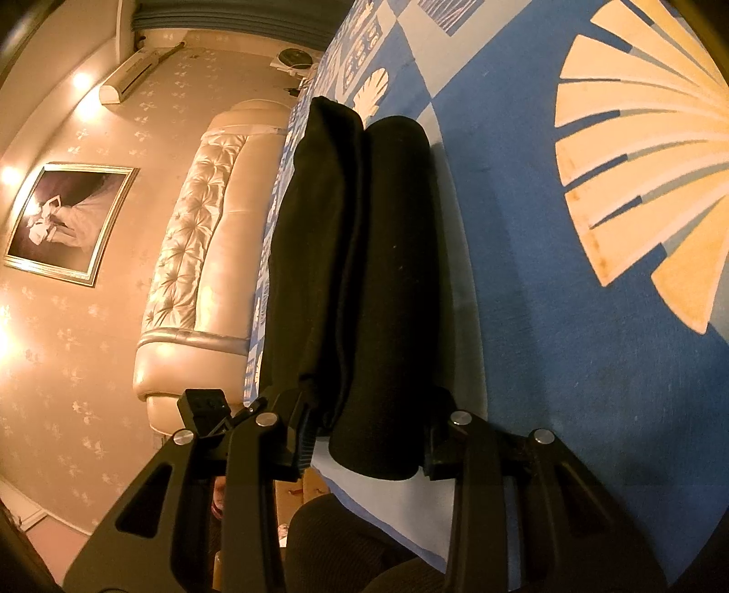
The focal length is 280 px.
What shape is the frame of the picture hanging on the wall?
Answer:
rectangular
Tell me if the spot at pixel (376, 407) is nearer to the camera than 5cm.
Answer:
no
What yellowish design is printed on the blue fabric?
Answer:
a fan-like seashell
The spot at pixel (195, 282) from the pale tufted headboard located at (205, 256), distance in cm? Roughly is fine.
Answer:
14cm
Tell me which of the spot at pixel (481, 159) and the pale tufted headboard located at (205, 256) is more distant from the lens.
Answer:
the pale tufted headboard located at (205, 256)
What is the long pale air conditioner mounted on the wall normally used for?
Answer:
cooling the room
